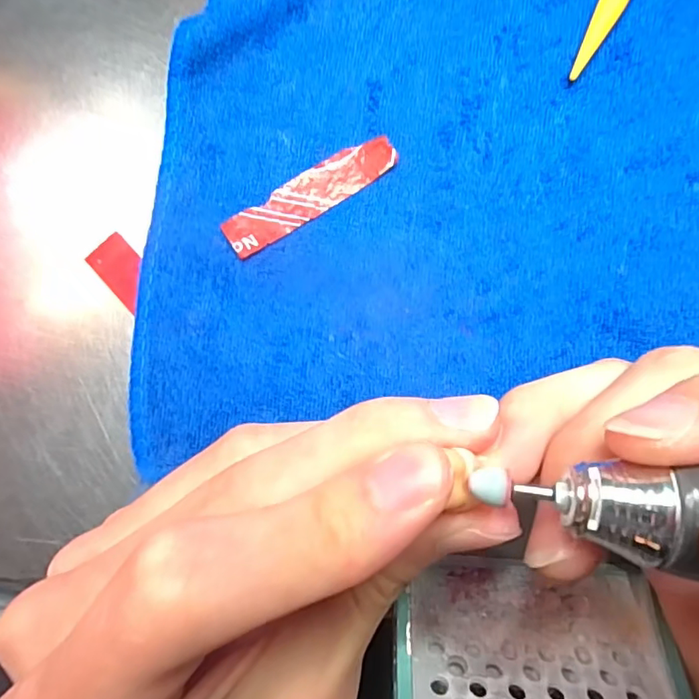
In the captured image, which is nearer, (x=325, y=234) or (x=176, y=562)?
(x=176, y=562)

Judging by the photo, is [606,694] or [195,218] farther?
[195,218]

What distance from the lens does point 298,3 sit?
0.174 m

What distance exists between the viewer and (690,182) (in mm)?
167

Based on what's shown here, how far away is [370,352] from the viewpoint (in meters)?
0.165

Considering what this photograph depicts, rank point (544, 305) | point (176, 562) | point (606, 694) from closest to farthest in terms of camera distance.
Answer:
point (176, 562)
point (606, 694)
point (544, 305)

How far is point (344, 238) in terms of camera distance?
17.0 centimetres

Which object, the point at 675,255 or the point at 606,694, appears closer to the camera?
the point at 606,694

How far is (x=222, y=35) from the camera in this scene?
170mm

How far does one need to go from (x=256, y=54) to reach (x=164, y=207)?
5.9cm

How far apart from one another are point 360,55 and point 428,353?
0.101 m

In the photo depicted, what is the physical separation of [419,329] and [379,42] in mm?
97

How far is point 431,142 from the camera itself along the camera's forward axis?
6.76 inches

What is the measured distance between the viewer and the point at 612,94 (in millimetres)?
171

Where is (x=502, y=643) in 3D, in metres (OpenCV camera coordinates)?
(0.042, 0.081, 0.146)

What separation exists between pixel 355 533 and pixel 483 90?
0.498ft

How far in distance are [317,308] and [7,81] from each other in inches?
10.02

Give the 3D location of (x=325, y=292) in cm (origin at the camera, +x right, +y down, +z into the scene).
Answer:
(-0.7, -1.8, 16.8)

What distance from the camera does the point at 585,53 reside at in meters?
0.168

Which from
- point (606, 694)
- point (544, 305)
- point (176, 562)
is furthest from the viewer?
point (544, 305)

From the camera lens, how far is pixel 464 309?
16.5cm

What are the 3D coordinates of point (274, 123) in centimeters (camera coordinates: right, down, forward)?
(-2.4, -7.4, 17.4)

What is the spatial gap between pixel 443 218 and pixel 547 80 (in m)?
0.057
